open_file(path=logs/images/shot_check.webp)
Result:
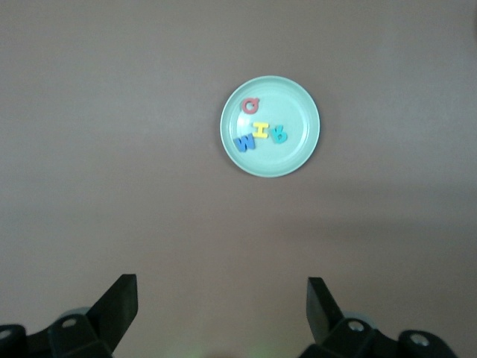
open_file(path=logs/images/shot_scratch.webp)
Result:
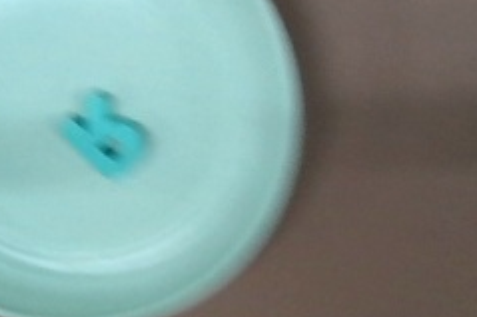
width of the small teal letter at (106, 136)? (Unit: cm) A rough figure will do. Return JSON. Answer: {"result_cm": 3}
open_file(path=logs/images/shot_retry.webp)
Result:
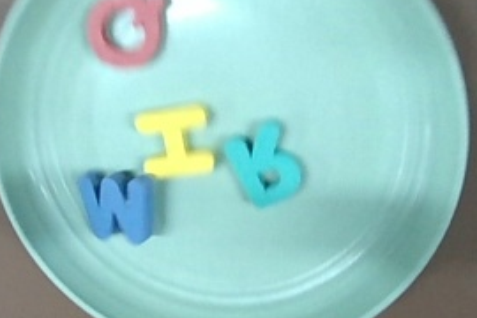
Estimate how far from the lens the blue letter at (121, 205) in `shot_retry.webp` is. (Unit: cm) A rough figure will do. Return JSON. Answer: {"result_cm": 31}
